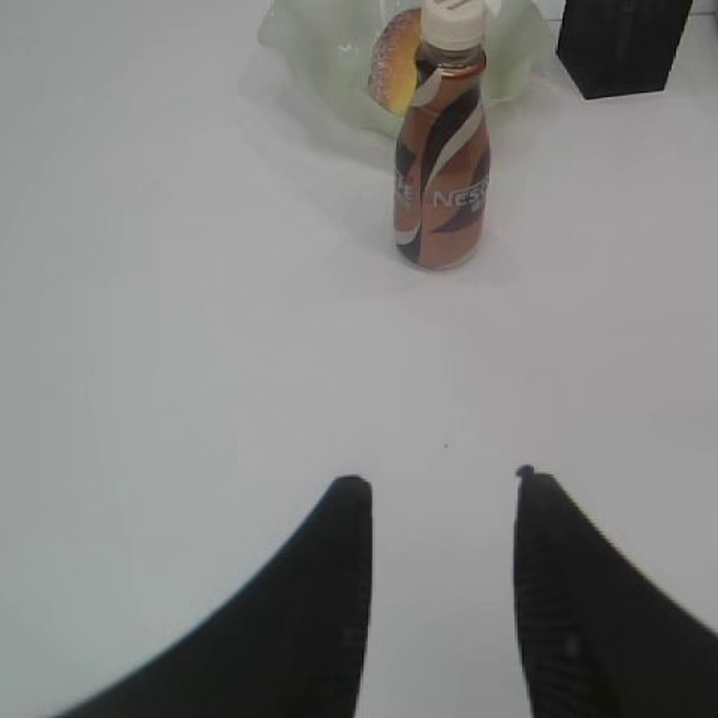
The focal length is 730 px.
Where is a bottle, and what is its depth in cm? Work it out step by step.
Pixel: (445, 138)
Endpoints: (402, 133), (487, 135)
Size in pixels = √((487 - 402)² + (135 - 133)²) = 85 px
Physical size ≈ 4.8 cm
Depth = focal length · physical size / size in pixels = 730 · 4.8 / 85 = 41.2 cm
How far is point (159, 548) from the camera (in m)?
0.357
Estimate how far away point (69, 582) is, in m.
0.346
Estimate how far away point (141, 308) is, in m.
0.448
